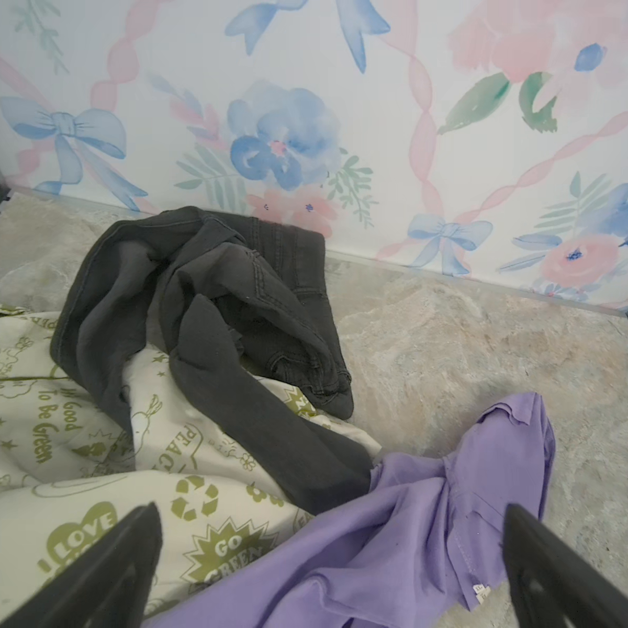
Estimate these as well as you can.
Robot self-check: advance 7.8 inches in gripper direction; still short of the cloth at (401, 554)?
No

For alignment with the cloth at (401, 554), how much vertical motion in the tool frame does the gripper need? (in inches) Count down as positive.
6.4

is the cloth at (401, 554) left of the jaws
No

